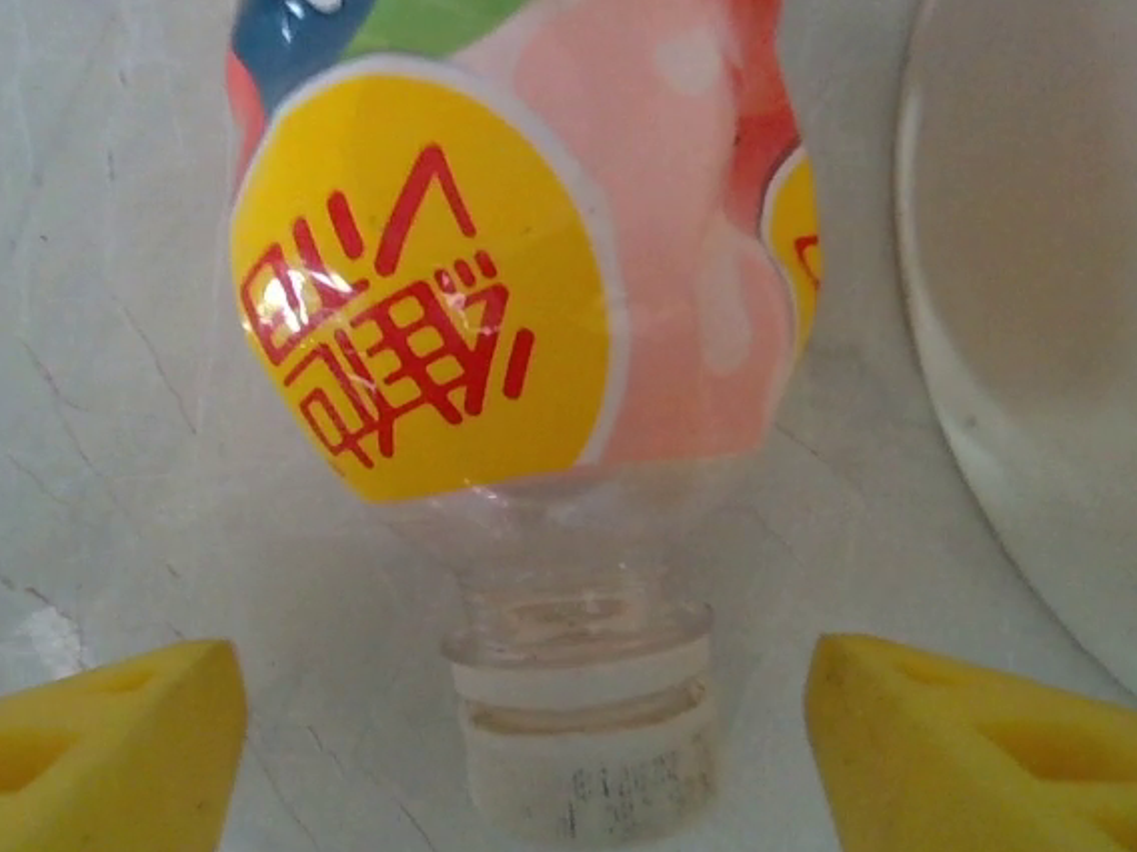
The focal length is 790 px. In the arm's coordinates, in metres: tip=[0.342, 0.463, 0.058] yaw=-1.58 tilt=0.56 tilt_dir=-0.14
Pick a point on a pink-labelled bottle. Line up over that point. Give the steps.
Pink-labelled bottle: pixel (521, 241)
Going straight down, the gripper lands at: (523, 679)
Offset right in the image ≈ -0.002 m
Offset up in the image ≈ 0.045 m
Image right, in the arm's axes = (cos(yaw), sin(yaw)) = (cos(-1.58), sin(-1.58)) = (-0.009, -1.000)
Image up, in the arm's axes = (-sin(yaw), cos(yaw)) = (1.000, -0.009)
Move = offset right × image right + offset up × image up = -0.002 × (-0.009, -1.000) + 0.045 × (1.000, -0.009) = (0.045, 0.002) m
New position = tip + move = (0.342, 0.463) + (0.045, 0.002) = (0.387, 0.465) m
Distance to move = √(0.045² + 0.002²) = 0.045 m
Already lined up (within 0.02 m)? 0.045 ≥ 0.02, so no
